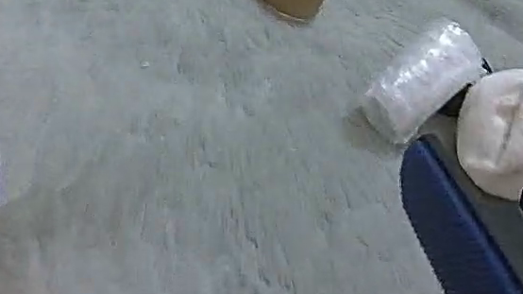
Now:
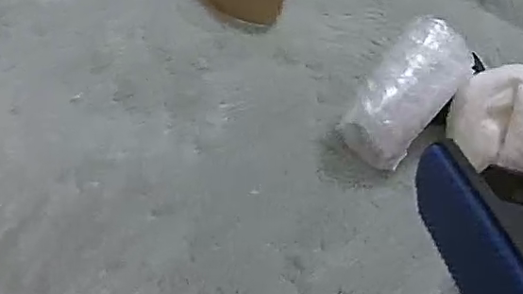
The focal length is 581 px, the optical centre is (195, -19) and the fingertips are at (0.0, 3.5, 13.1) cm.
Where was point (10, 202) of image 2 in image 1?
[84, 150]
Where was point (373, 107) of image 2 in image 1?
[390, 87]
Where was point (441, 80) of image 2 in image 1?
[450, 70]
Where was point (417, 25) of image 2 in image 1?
[434, 25]
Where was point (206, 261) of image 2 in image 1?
[252, 206]
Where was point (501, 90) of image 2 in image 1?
[510, 91]
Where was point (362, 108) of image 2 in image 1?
[381, 89]
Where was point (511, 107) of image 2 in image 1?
[517, 106]
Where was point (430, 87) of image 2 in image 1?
[440, 75]
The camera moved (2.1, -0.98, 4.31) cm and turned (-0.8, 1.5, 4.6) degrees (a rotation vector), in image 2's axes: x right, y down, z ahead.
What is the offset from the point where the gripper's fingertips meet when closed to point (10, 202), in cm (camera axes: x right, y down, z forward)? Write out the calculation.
Same point in image 1: (84, 150)
Lens distortion: too large to triangulate
Depth by eye ~ 19.5 cm
Right of the camera ~ -6.8 cm
Down from the camera ~ 8.1 cm
From the fingertips = (right, down, depth) - fingertips = (-6.8, 8.1, 19.5) - (0.0, 3.5, 13.1) = (-6.8, 4.6, 6.4) cm
If I closed now, would that point be between the fingertips? no
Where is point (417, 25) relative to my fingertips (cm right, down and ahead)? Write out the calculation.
Same point in image 1: (434, 25)
Lens distortion: significant, but it mostly cancels in the depth
With the camera's turn undone = (434, 25) rotated by (0.8, -1.5, -4.6) degrees = (419, -2)
Shift in y = -2 - 25 = -27 px
Pixels from centre = -2 - (-19) = 17 px
Depth = (focal length * move down - pixels from centre * move ahead) / shift = (581 * (-0.98) - 17 * 4.31) / (-27) = (-569.38 - 73.27) / (-27) = -642.65 / (-27) = 23.8 cm
Right of the camera ~ 9.6 cm
Down from the camera ~ 1.9 cm
From the fingertips = (right, down, depth) - fingertips = (9.6, 1.9, 23.8) - (0.0, 3.5, 13.1) = (9.6, -1.6, 10.7) cm
If I closed now, would that point be between the fingertips? no
